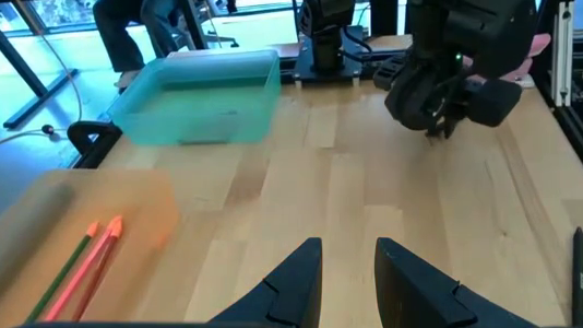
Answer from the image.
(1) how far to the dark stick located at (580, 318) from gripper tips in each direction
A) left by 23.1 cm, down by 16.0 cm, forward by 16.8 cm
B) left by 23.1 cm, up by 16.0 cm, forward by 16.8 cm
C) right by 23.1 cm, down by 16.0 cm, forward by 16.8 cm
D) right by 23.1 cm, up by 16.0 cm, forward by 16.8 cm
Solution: C)
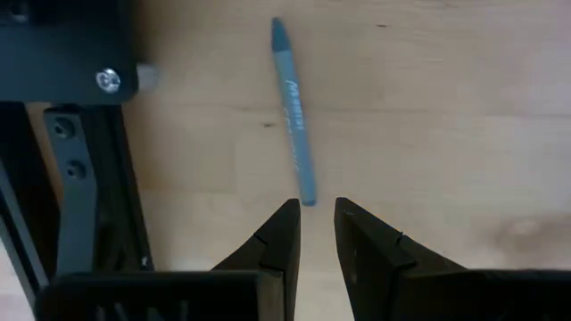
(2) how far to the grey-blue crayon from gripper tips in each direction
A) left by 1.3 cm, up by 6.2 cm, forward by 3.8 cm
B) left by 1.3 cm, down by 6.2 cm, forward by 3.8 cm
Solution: A)
